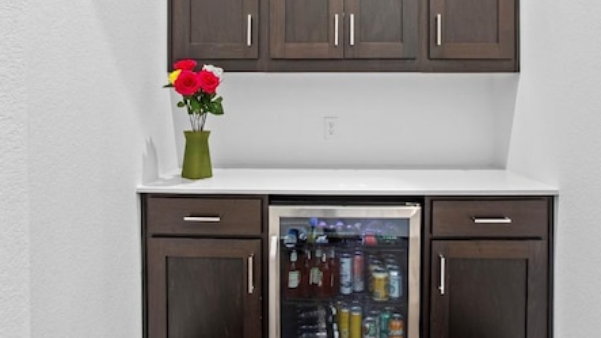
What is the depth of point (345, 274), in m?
2.107
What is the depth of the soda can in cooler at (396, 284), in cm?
207.8
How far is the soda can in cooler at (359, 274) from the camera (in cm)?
211.1
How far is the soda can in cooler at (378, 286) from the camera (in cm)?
208.4
